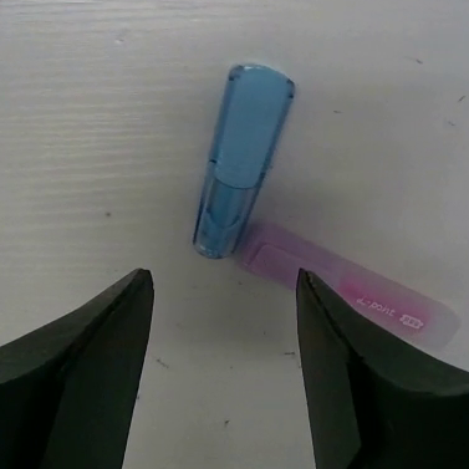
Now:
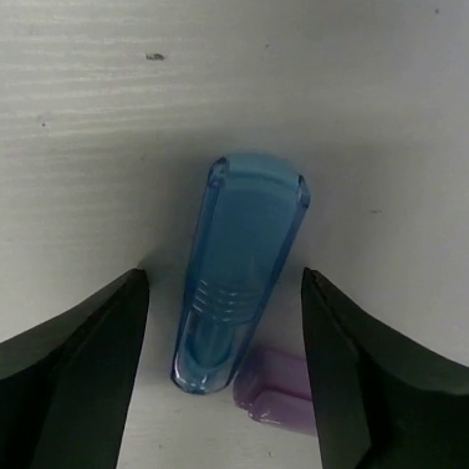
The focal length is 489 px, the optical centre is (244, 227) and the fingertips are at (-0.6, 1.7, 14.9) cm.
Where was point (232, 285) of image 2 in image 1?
[241, 158]
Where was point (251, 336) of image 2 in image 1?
[255, 200]
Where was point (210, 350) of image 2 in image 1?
[225, 211]
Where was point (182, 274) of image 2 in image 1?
[204, 160]
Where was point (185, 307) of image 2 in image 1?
[208, 179]
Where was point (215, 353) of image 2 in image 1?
[229, 214]
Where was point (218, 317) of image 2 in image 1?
[231, 184]
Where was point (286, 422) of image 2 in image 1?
[280, 274]
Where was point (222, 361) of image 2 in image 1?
[233, 222]
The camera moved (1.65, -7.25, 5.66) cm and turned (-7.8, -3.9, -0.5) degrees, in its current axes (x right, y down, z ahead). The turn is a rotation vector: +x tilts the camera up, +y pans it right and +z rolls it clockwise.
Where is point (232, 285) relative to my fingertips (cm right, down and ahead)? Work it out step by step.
Same point in image 1: (241, 158)
Lens distortion: small
Without the rotation = (241, 158) rotated by (7.8, 3.9, 0.5) degrees = (276, 88)
Disparity in y = 88 - 285 = -197 px
Pixels from centre = 88 - 227 = -139 px
Depth = (focal length × move down - pixels from centre × move ahead) / disparity = (489 × (-7.25) - (-139) × 5.66) / (-197) = (-3545.25 - (-786.74)) / (-197) = -2758.51 / (-197) = 14.0 cm
Right of the camera = (x - centre x) × depth / focal length = (232 - 244) × 14.0 / 489 = -0.3 cm
Down from the camera = (y - centre y) × depth / focal length = (285 - 227) × 14.0 / 489 = 1.7 cm
From the fingertips = (right, down, depth) - fingertips = (-0.3, 1.7, 14.0) - (-0.6, 1.7, 14.9) = (0.3, 0.0, -0.9) cm
Is that point where the fingertips would close? yes
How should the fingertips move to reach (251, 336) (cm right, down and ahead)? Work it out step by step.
Same point in image 1: (255, 200)
Lens distortion: small
Without the rotation = (255, 200) rotated by (7.8, 3.9, 0.5) degrees = (289, 132)
Disparity in y = 132 - 336 = -204 px
Pixels from centre = 132 - 227 = -95 px
Depth = (focal length × move down - pixels from centre × move ahead) / disparity = (489 × (-7.25) - (-95) × 5.66) / (-204) = (-3545.25 - (-537.7)) / (-204) = -3007.55 / (-204) = 14.7 cm
Right of the camera = (x - centre x) × depth / focal length = (251 - 244) × 14.7 / 489 = 0.2 cm
Down from the camera = (y - centre y) × depth / focal length = (336 - 227) × 14.7 / 489 = 3.3 cm
From the fingertips = (right, down, depth) - fingertips = (0.2, 3.3, 14.7) - (-0.6, 1.7, 14.9) = (0.8, 1.6, -0.2) cm
Is that point where the fingertips would close? yes
